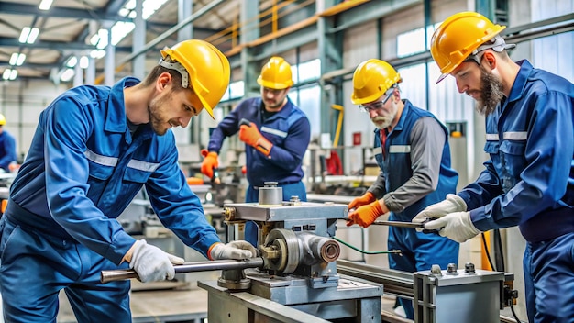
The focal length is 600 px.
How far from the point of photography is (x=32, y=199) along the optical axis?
5.22ft

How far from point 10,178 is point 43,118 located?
3654 mm

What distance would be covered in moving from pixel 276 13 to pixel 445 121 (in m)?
3.96

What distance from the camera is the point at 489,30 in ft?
5.61

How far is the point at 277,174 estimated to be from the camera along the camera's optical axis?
126 inches

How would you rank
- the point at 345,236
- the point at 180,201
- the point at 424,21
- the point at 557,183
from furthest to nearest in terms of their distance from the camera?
the point at 424,21, the point at 345,236, the point at 180,201, the point at 557,183

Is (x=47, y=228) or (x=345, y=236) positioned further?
(x=345, y=236)

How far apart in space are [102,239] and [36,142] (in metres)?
0.39

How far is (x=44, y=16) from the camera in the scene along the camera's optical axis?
30.0 ft

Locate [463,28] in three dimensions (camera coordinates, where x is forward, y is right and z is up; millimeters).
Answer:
(1718, 503, 378)

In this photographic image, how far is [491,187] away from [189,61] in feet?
3.38

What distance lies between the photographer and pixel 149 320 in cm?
315

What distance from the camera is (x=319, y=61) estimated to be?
7723mm

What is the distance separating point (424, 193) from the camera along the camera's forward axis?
239 cm

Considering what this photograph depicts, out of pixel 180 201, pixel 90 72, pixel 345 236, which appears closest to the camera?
pixel 180 201

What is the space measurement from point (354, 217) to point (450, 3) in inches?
170

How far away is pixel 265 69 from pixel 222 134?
55 cm

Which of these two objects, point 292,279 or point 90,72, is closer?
point 292,279

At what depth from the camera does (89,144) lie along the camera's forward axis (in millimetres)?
1598

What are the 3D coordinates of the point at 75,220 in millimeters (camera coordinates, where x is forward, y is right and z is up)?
(1403, -492, -138)

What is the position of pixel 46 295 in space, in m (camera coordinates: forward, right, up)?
(1.62, -0.65, -0.36)

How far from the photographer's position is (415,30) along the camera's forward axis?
668cm
